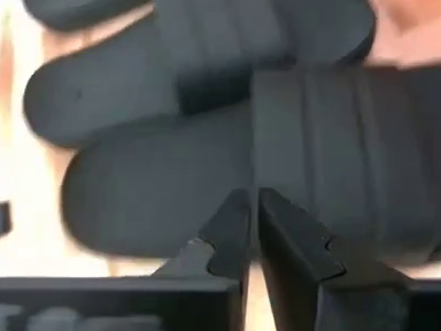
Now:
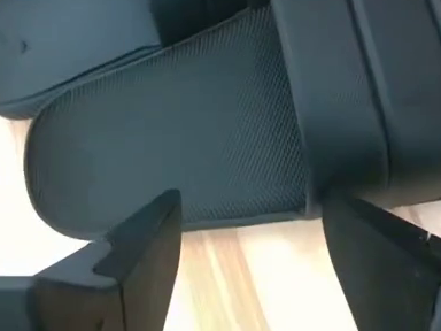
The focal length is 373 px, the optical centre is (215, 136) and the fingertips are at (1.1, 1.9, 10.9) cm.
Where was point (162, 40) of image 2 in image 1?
[181, 111]
